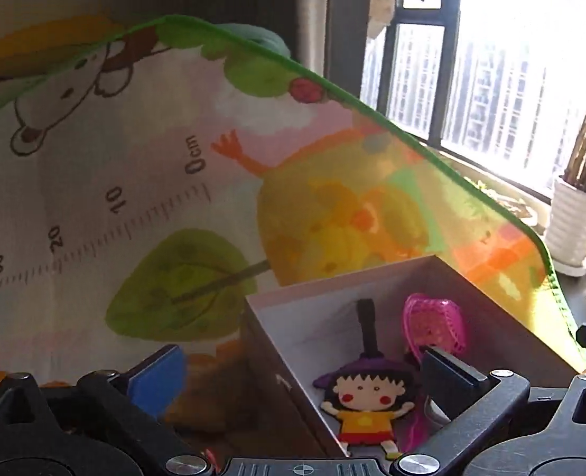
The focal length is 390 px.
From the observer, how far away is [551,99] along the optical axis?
184.5 cm

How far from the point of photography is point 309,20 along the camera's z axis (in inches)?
25.50

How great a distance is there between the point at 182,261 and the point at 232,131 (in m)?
0.15

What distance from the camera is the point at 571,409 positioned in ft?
0.22

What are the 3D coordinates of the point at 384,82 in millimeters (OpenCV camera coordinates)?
(751, -1302, 3060)

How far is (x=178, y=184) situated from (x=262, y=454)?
0.28m

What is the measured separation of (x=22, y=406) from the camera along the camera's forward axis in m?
0.07

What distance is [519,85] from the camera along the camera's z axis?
2.04m

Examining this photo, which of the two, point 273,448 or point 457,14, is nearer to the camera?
point 273,448

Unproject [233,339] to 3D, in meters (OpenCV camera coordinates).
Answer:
(-0.053, 0.090, 0.341)

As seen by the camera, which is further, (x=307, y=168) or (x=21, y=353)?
(x=307, y=168)

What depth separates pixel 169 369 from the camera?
0.390 ft

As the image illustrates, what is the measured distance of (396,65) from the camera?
2.91m

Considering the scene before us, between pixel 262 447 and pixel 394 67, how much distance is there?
3.21 meters

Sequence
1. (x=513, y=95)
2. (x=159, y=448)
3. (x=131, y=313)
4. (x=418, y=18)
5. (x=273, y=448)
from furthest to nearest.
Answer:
(x=418, y=18), (x=513, y=95), (x=131, y=313), (x=273, y=448), (x=159, y=448)

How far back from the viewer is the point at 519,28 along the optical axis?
1.87 metres

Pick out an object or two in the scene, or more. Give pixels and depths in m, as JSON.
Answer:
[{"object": "tag", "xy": [364, 408], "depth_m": 0.263}]

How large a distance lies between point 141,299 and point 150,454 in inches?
13.71
